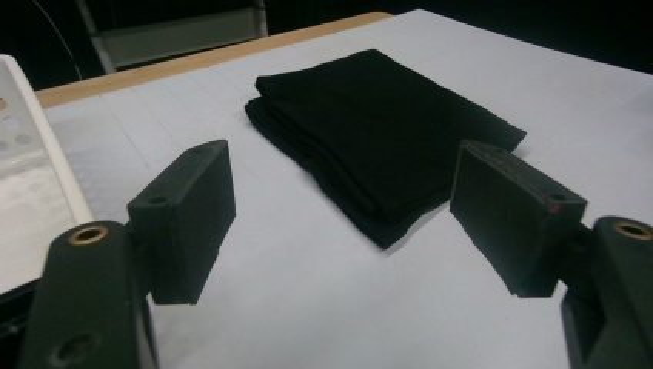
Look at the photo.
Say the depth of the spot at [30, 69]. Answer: About 48.1 in from the camera.
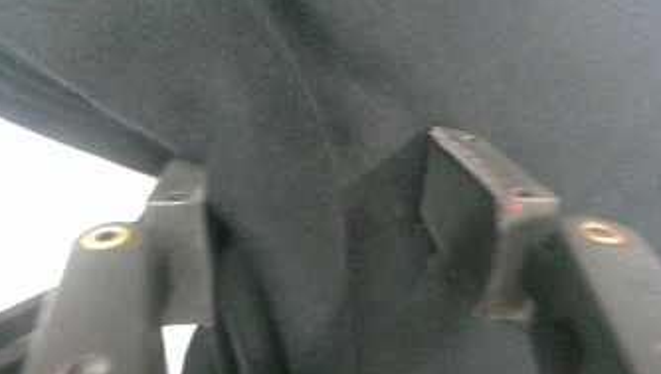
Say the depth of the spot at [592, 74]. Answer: About 4.3 in from the camera.
